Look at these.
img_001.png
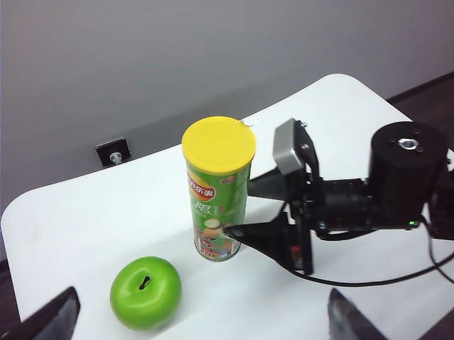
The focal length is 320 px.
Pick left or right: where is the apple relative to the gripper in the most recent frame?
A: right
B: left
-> B
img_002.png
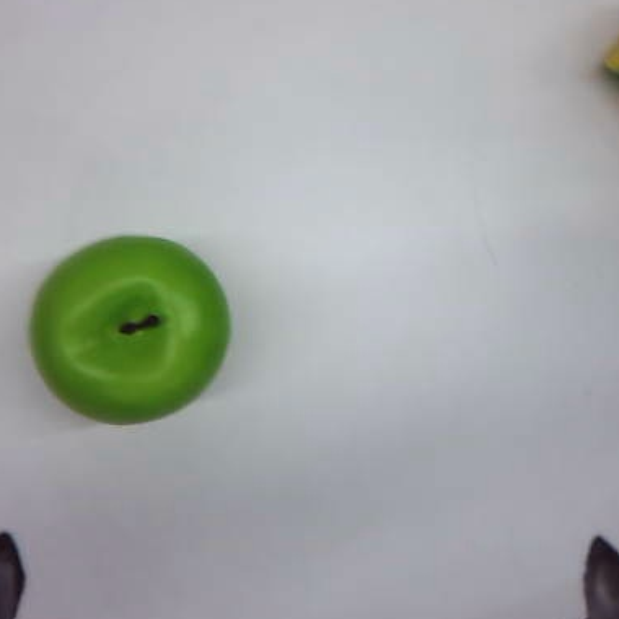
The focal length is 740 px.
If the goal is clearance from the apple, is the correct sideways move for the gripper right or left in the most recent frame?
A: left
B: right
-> B
